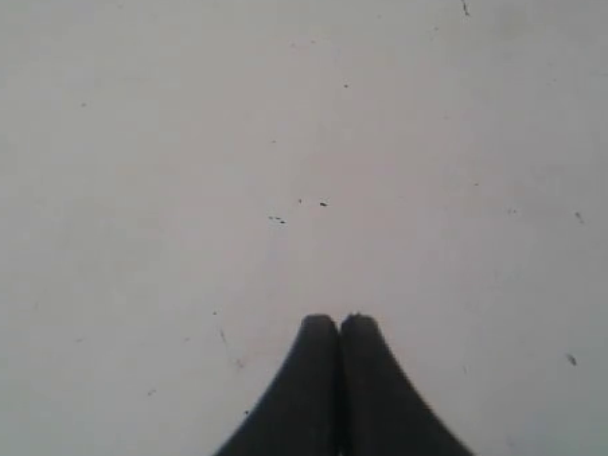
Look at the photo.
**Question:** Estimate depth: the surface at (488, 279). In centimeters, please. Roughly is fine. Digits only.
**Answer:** 27

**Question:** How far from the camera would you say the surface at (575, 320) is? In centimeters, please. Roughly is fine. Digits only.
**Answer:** 25

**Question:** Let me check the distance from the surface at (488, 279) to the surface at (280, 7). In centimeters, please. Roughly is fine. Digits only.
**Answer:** 25

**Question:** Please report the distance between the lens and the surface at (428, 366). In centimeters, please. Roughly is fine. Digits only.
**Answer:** 25

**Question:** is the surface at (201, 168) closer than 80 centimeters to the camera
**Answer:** yes

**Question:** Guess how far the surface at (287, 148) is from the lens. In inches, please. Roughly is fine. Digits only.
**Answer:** 13

